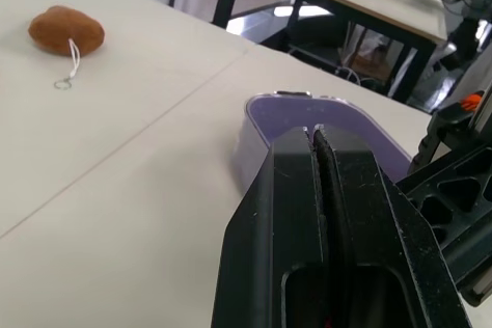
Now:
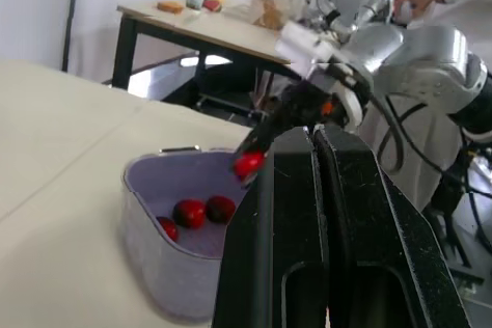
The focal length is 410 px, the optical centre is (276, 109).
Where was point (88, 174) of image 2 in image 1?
[205, 106]
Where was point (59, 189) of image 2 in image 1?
[181, 116]
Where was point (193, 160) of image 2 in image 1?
[304, 105]
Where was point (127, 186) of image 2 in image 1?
[250, 119]
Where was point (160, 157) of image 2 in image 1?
[276, 98]
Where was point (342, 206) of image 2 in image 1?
on the gripper
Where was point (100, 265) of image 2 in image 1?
[218, 187]
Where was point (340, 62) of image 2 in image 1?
moved
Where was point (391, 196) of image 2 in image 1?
on the gripper
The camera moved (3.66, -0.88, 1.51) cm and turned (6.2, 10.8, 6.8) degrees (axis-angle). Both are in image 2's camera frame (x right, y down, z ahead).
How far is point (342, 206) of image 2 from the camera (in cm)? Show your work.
Same point in image 1: it moves with the camera, so can't triangulate
Depth ≈ 6.4 cm
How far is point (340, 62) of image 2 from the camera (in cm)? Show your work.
Same point in image 1: it moved, so can't triangulate
Depth ≈ 33.2 cm
